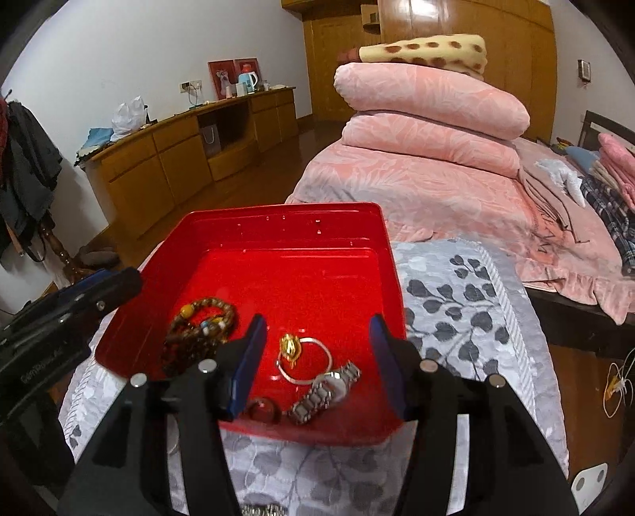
please estimate depth for the steel watch located at (325, 390)
1. 0.17 meters
2. 0.30 meters
3. 0.09 meters
1. 0.17 meters
Is the wooden sideboard located at (179, 154) or is the gold ornament located at (289, 345) the farther one from the camera?
1. the gold ornament
2. the wooden sideboard
2. the wooden sideboard
What distance separates the tray located at (278, 226) from the camera?
1. 0.57 meters
2. 0.29 meters
2. 0.29 meters
Range to the grey leaf-patterned cloth located at (457, 302)?
1. 0.11 meters
2. 0.47 meters
3. 0.23 meters
4. 0.98 meters
3. 0.23 meters
point (239, 435) further from lens than point (289, 432)
1. No
2. Yes
2. Yes
Point (182, 226) is how far from the camera?
1. 0.13 meters
2. 0.27 meters
3. 0.06 meters
2. 0.27 meters
Check if point (190, 188) is closer to camera than point (469, 171).
1. Yes
2. No
2. No
